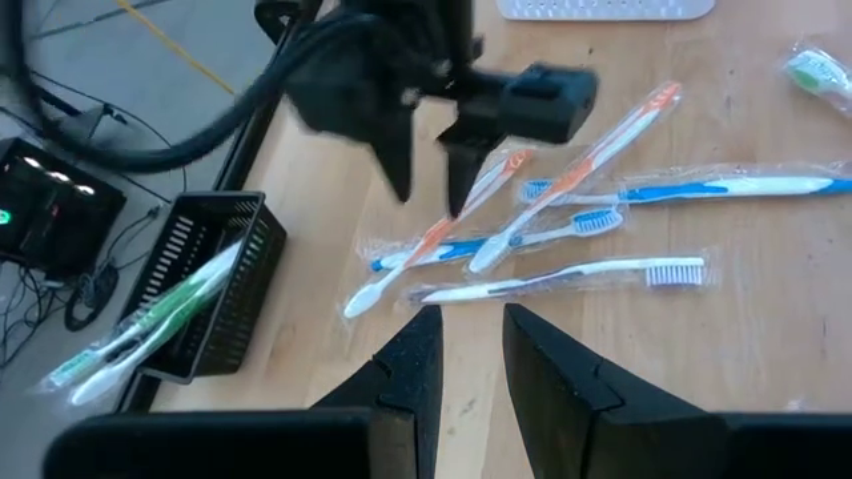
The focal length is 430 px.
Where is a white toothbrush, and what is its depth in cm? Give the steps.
Location: (660, 100)
Edges: (470, 271), (679, 84)
Span in pixels = sqrt((679 - 470)**2 + (271 - 84)**2) = 280 px
Real span ~ 19.8 cm
Distance from the camera = focal length * real span / span in pixels = 430 * 19.8 / 280 = 30.4 cm
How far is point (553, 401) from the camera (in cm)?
7.2
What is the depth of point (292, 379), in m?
0.328
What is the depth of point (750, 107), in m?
0.277
